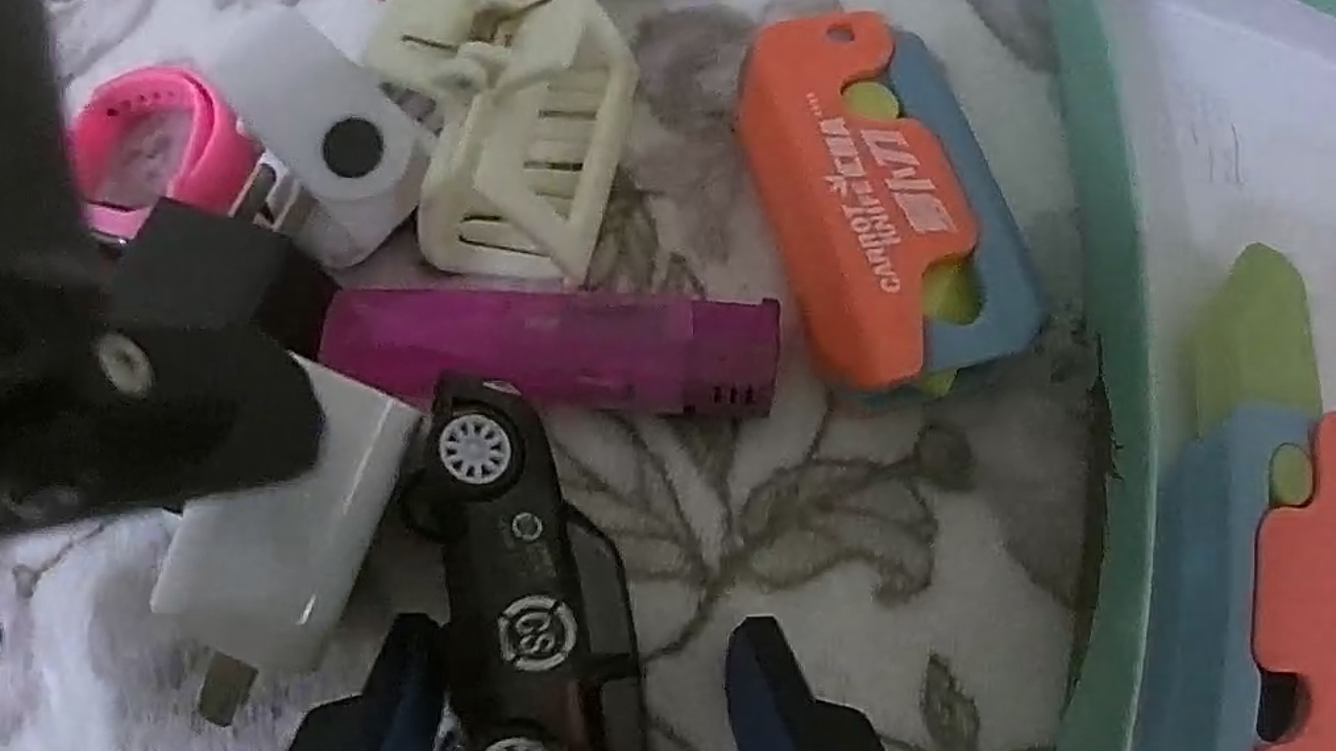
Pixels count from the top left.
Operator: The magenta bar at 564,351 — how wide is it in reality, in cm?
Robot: 2
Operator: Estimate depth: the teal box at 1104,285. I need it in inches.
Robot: 4
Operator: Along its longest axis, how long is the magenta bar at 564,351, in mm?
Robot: 79
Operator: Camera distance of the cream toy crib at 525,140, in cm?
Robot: 12
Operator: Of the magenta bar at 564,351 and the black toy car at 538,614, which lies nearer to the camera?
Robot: black toy car
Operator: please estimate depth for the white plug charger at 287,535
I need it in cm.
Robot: 10
